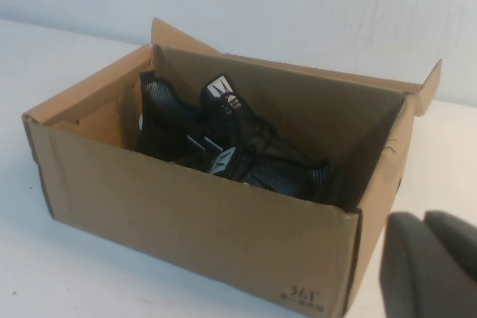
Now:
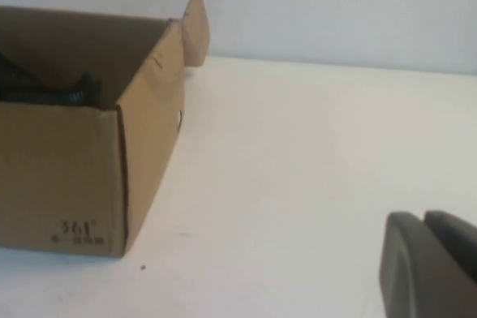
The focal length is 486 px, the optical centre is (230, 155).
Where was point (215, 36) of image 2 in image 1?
[441, 80]
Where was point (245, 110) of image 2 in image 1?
[467, 173]
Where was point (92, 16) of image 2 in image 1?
[331, 84]
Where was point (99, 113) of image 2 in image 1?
[343, 216]
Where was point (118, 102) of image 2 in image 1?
[359, 206]
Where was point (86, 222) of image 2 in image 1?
[312, 292]
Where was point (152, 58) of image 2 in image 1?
[388, 147]
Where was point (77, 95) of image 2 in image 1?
[315, 172]
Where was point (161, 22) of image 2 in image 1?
[396, 94]
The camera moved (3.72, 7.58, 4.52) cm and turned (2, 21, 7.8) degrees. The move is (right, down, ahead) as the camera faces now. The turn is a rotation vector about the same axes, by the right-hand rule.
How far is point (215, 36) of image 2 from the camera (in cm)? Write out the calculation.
In image 1: (441, 80)
Lens distortion: small
Corrected for the turn = (441, 80) rotated by (-2, -21, -7.8) degrees = (241, 89)
Disparity in y = 89 - 36 = 53 px
Pixels from centre = 89 - 155 = -66 px
Depth = (focal length · move down - pixels from centre · move ahead) / disparity = (486 · 7.58 - (-66) · 4.52) / 53 = (3683.88 - (-298.32)) / 53 = 3982.2 / 53 = 75.1 cm
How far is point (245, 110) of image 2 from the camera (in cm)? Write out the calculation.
In image 1: (467, 173)
Lens distortion: small
Corrected for the turn = (467, 173) rotated by (-2, -21, -7.8) degrees = (274, 170)
Disparity in y = 170 - 110 = 60 px
Pixels from centre = 170 - 155 = 15 px
Depth = (focal length · move down - pixels from centre · move ahead) / disparity = (486 · 7.58 - 15 · 4.52) / 60 = (3683.88 - 67.8) / 60 = 3616.08 / 60 = 60.3 cm
